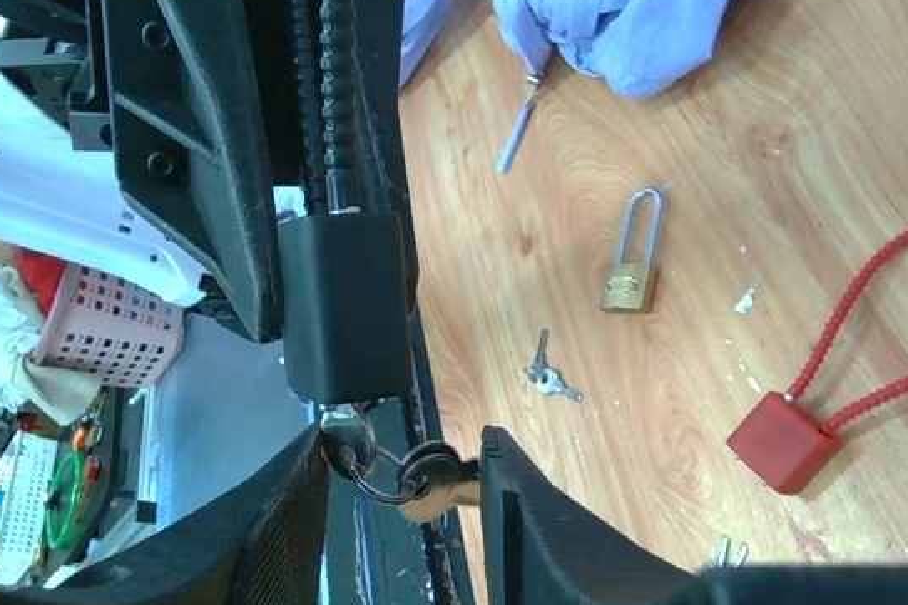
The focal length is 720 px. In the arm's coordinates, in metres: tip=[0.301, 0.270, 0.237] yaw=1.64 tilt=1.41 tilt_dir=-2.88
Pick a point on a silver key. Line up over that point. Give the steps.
Silver key: at (550, 383)
Where the gripper would land: (855, 563)
Offset right in the picture ≈ -0.147 m
Offset up in the picture ≈ 0.123 m
Picture right, in the arm's axes = (cos(yaw), sin(yaw)) = (cos(1.64), sin(1.64)) = (-0.069, 0.998)
Picture up, in the arm's axes = (-sin(yaw), cos(yaw)) = (-0.998, -0.069)
Move = offset right × picture right + offset up × picture up = -0.147 × (-0.069, 0.998) + 0.123 × (-0.998, -0.069) = (-0.113, -0.155) m
New position = tip + move = (0.301, 0.270) + (-0.113, -0.155) = (0.188, 0.115) m
Distance to move = √((-0.113)² + (-0.155)²) = 0.192 m
Lined up before moving (within 0.02 m)? 0.192 ≥ 0.02, so no
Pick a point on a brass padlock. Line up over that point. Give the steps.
Brass padlock: at (629, 291)
Where the gripper would land: (855, 563)
Offset right in the picture ≈ -0.077 m
Offset up in the picture ≈ 0.153 m
Picture right, in the arm's axes = (cos(yaw), sin(yaw)) = (cos(1.64), sin(1.64)) = (-0.069, 0.998)
Picture up, in the arm's axes = (-sin(yaw), cos(yaw)) = (-0.998, -0.069)
Move = offset right × picture right + offset up × picture up = -0.077 × (-0.069, 0.998) + 0.153 × (-0.998, -0.069) = (-0.147, -0.087) m
New position = tip + move = (0.301, 0.270) + (-0.147, -0.087) = (0.154, 0.183) m
Distance to move = √((-0.147)² + (-0.087)²) = 0.171 m
Lined up before moving (within 0.02 m)? 0.171 ≥ 0.02, so no
